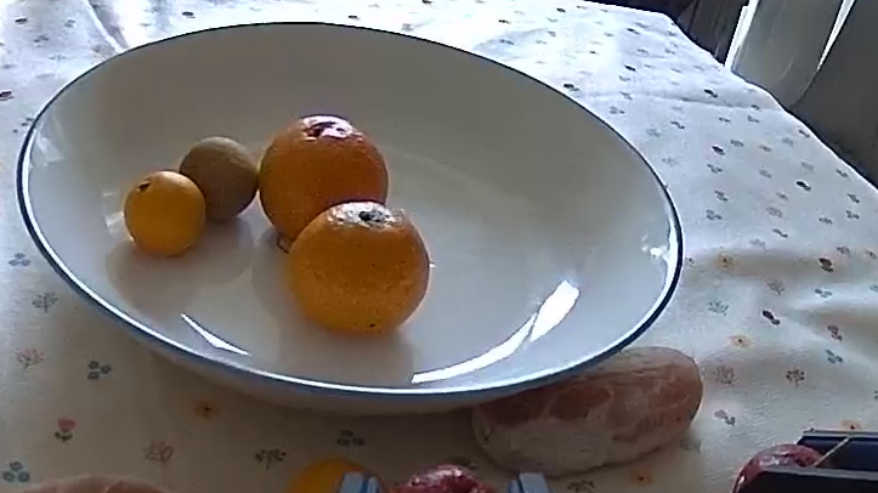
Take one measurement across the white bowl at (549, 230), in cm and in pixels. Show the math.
Actual span ≈ 19.7 cm
Edges: (20, 182), (679, 255)
Apparent span = √((679 − 20)² + (255 − 182)²) = 663 px
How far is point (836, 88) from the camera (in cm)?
120.9
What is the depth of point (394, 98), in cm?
34.7
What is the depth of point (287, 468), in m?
0.224
